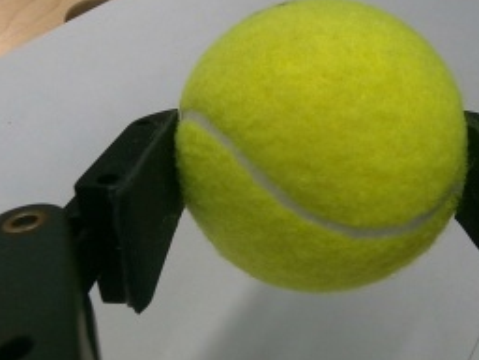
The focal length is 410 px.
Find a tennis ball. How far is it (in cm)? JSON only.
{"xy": [320, 135], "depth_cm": 7.9}
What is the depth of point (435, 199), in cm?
8.7
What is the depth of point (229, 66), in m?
0.086
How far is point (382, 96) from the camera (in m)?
0.080
